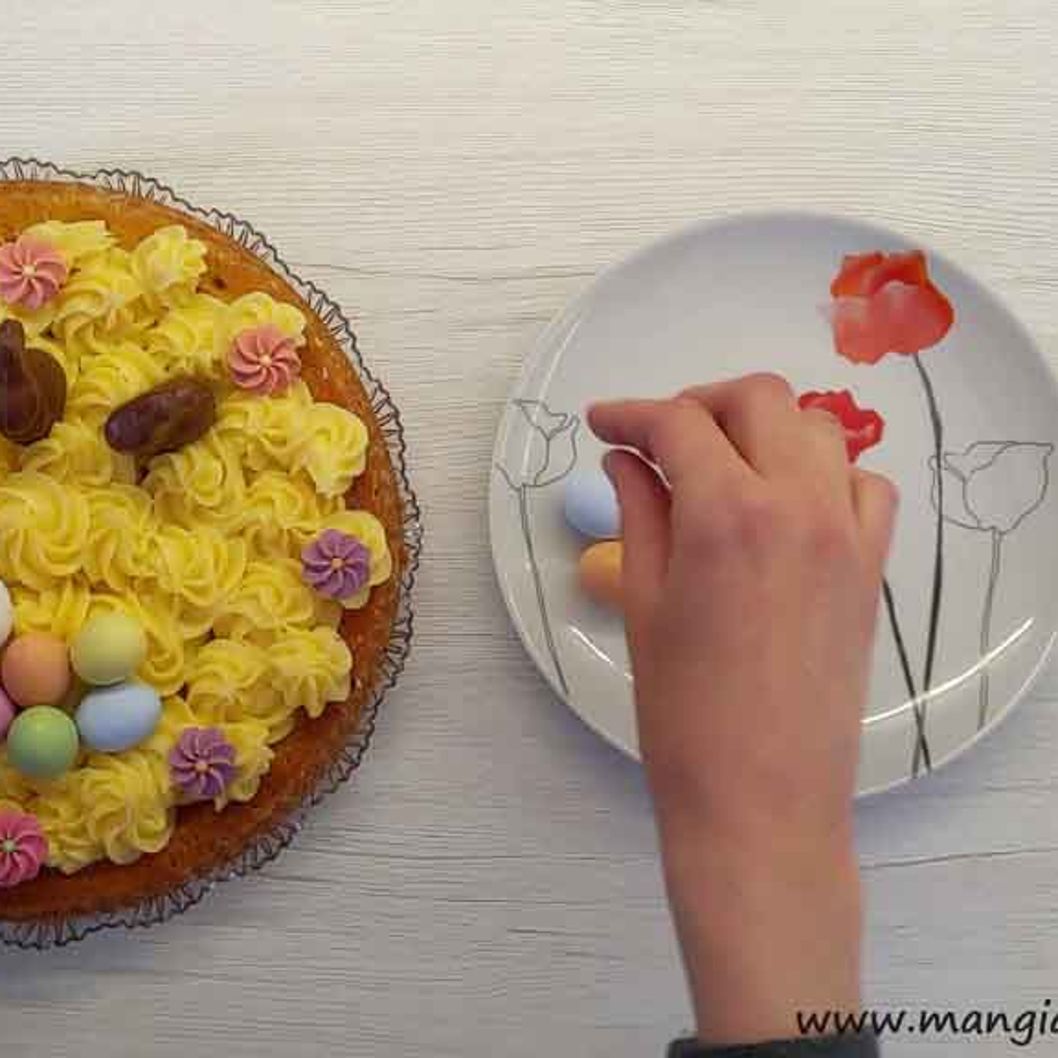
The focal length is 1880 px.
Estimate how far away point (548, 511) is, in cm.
67.0
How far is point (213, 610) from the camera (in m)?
0.626
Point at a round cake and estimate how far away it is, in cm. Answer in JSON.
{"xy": [83, 526], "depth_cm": 61.6}
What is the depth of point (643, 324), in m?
0.675
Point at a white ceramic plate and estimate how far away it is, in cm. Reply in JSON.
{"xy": [788, 337], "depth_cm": 67.8}
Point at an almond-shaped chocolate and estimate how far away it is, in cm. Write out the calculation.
Pixel: (22, 386)
Endpoints: (8, 320), (33, 441)
Size in the image = sqrt((33 - 8)^2 + (441 - 320)^2) = 124 px
Actual size ≈ 3.9 cm
Depth = focal length * actual size / size in the image = 1880 * 3.9 / 124 = 59.1 cm
